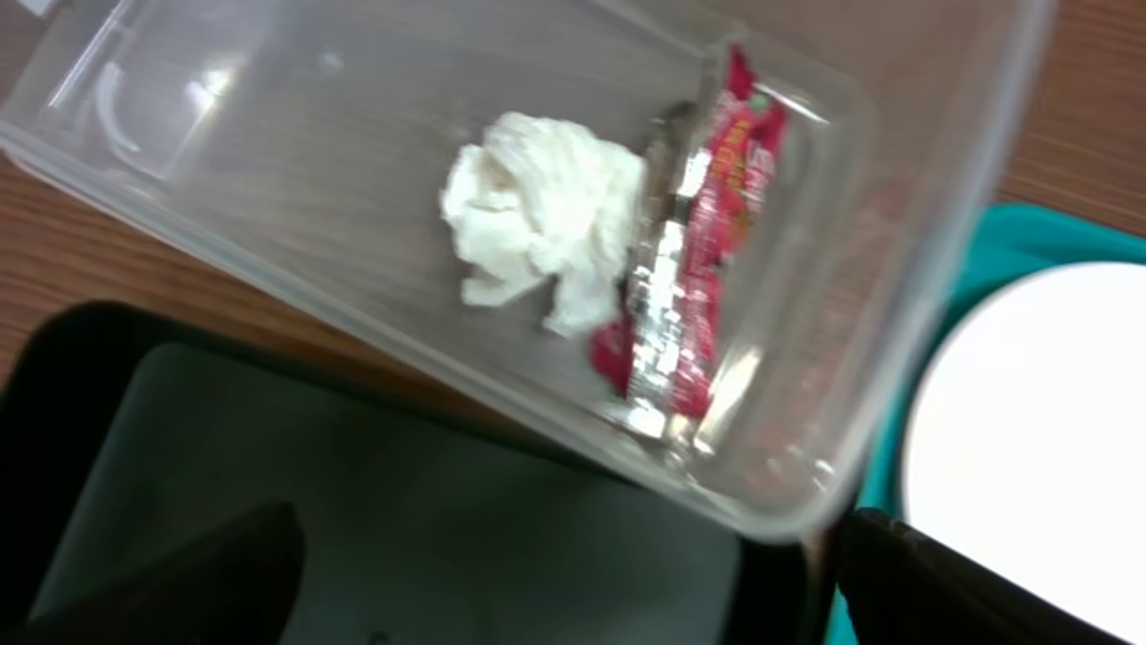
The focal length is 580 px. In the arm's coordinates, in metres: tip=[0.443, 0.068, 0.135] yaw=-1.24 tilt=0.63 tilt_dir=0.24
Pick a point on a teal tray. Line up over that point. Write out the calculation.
Teal tray: pixel (1028, 240)
Going straight down, the gripper lands at: (548, 467)
Gap right in the image ≈ 0.204 m
Gap up in the image ≈ 0.096 m
Image right, in the arm's axes = (cos(yaw), sin(yaw)) = (cos(-1.24), sin(-1.24)) = (0.325, -0.946)
Image up, in the arm's axes = (-sin(yaw), cos(yaw)) = (0.946, 0.325)
Move = gap right × image right + gap up × image up = 0.204 × (0.325, -0.946) + 0.096 × (0.946, 0.325) = (0.157, -0.162) m
Target = tip + move = (0.443, 0.068) + (0.157, -0.162) = (0.600, -0.094) m
Length of the move = √(0.157² + (-0.162)²) = 0.226 m
Lined up before moving (within 0.02 m)? 0.226 ≥ 0.02, so no
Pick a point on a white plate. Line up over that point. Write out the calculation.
White plate: pixel (1025, 450)
Going straight down, the gripper lands at: (548, 467)
Gap right in the image ≈ 0.197 m
Gap up in the image ≈ 0.007 m
Image right, in the arm's axes = (cos(yaw), sin(yaw)) = (cos(-1.24), sin(-1.24)) = (0.325, -0.946)
Image up, in the arm's axes = (-sin(yaw), cos(yaw)) = (0.946, 0.325)
Move = gap right × image right + gap up × image up = 0.197 × (0.325, -0.946) + 0.007 × (0.946, 0.325) = (0.071, -0.184) m
Target = tip + move = (0.443, 0.068) + (0.071, -0.184) = (0.514, -0.116) m
Length of the move = √(0.071² + (-0.184)²) = 0.197 m
Lined up before moving (within 0.02 m)? 0.197 ≥ 0.02, so no
